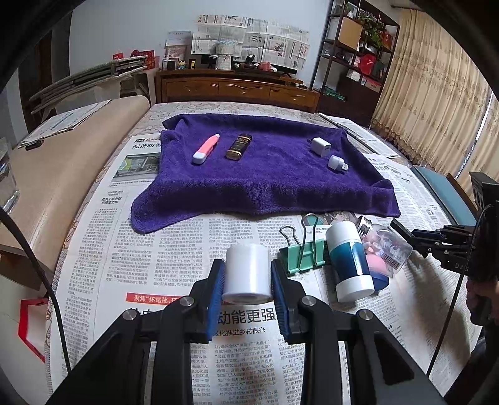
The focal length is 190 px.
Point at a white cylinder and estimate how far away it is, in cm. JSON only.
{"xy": [248, 271], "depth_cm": 10.0}
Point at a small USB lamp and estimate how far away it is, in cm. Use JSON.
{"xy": [337, 163], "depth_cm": 28.5}
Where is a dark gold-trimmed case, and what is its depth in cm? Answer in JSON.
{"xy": [239, 146], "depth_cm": 27.9}
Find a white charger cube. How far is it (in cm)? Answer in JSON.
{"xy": [320, 146], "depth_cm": 31.0}
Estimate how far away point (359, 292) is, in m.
0.130
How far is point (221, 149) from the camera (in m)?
0.287
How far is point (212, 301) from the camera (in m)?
0.080
